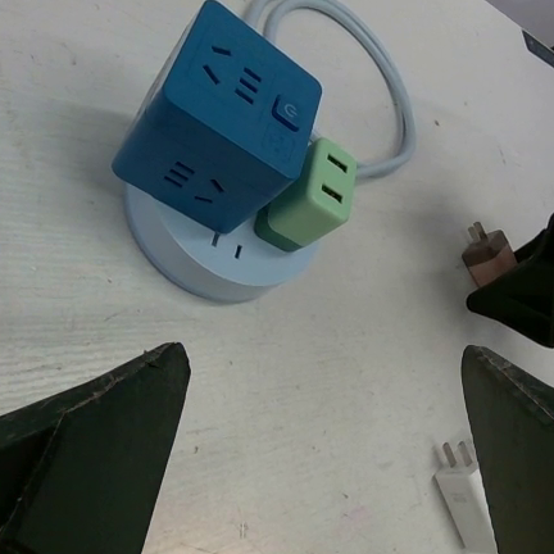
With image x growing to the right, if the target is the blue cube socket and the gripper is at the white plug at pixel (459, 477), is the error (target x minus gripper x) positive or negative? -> Negative.
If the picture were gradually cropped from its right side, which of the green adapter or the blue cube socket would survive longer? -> The blue cube socket.
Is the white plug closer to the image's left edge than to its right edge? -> No.
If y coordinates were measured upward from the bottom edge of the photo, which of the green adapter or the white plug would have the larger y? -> The green adapter.
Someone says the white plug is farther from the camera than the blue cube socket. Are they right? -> Yes.
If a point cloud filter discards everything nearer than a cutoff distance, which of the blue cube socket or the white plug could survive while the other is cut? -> The white plug.
